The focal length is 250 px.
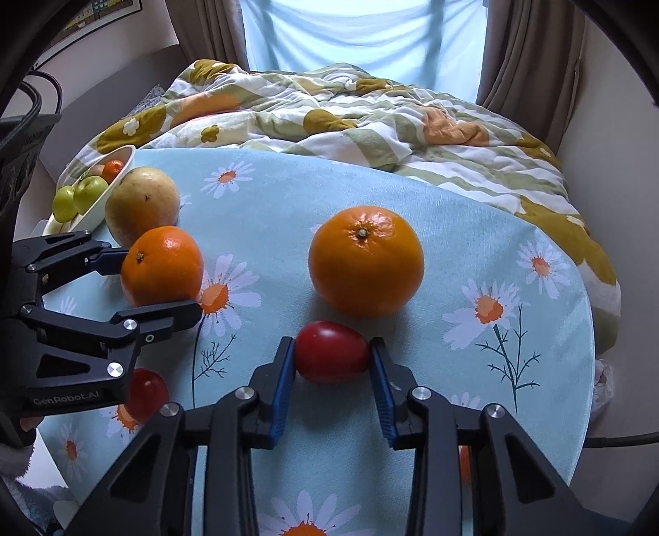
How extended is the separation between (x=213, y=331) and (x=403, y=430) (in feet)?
0.392

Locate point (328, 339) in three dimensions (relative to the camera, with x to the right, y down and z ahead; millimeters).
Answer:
(0, 31, 108)

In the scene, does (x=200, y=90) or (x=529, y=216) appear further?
(x=200, y=90)

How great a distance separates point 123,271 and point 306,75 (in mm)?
1146

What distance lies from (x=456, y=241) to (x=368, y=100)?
0.816 m

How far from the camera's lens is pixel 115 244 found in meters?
0.189

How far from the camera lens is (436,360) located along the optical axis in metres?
0.122

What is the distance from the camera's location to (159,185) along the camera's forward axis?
159mm

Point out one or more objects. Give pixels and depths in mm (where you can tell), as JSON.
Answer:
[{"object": "small red tomato", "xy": [332, 352], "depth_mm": 105}, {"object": "rumpled quilt", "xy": [350, 119]}]

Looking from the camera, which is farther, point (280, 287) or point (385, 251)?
point (280, 287)

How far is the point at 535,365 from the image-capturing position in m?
0.111

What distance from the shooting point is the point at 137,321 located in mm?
96

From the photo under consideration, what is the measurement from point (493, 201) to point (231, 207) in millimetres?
411

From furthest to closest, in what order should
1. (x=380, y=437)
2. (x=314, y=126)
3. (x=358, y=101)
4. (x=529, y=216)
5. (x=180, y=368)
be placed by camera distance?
1. (x=358, y=101)
2. (x=314, y=126)
3. (x=529, y=216)
4. (x=180, y=368)
5. (x=380, y=437)

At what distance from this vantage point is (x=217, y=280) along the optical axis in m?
0.158

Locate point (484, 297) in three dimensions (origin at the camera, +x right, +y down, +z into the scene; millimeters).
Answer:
(99, 18, 140)

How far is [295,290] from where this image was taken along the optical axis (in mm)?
151

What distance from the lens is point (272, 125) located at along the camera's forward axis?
0.607 metres
